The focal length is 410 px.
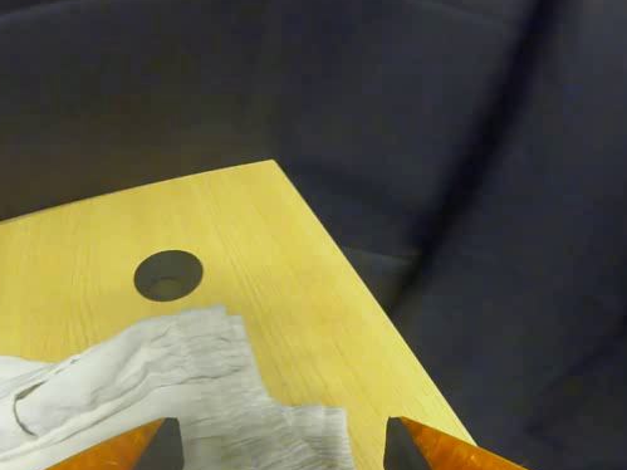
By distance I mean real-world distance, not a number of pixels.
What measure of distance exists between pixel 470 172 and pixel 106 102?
43.5 cm

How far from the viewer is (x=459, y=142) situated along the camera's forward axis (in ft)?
1.598

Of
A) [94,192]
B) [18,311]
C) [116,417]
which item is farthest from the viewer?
[94,192]

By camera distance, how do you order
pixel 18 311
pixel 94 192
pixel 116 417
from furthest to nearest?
pixel 94 192 > pixel 18 311 > pixel 116 417

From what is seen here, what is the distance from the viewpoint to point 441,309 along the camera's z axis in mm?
584

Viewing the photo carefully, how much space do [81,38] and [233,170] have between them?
0.219 metres

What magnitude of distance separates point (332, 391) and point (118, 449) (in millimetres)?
151

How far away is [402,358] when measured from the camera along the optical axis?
254 millimetres

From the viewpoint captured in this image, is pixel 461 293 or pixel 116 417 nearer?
pixel 116 417

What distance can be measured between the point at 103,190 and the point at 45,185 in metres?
0.060

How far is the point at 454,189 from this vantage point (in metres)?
0.517

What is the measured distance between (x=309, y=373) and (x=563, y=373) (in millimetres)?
476

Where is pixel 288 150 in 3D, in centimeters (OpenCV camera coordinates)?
(-2.6, -10.4, 42.5)

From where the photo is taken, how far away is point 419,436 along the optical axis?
11.9 centimetres

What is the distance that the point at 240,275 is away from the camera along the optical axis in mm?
298

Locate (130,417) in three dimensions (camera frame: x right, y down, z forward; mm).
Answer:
(-91, 103, 167)

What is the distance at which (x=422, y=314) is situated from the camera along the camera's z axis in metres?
0.603

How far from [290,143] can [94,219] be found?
21.7cm

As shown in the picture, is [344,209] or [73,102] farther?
[344,209]

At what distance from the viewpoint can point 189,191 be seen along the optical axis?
1.222 feet

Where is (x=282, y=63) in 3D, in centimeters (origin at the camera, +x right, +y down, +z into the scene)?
(-2.5, -17.1, 32.4)

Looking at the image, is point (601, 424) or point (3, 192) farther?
point (601, 424)

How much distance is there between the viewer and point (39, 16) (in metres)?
0.185
